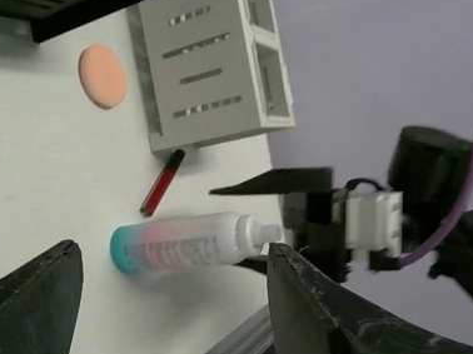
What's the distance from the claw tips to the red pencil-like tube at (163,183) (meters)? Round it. The red pencil-like tube at (163,183) is 0.38 m away.
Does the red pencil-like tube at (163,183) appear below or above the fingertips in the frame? The red pencil-like tube at (163,183) appears above the fingertips in the frame.
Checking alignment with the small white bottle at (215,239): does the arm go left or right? Right.
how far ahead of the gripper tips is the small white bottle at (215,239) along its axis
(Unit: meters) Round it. Still 0.14 m.
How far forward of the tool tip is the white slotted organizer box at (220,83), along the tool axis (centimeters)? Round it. Estimated 31 cm.
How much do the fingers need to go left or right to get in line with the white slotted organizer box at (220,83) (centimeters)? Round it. 3 cm right.
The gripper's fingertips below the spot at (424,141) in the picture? Yes.
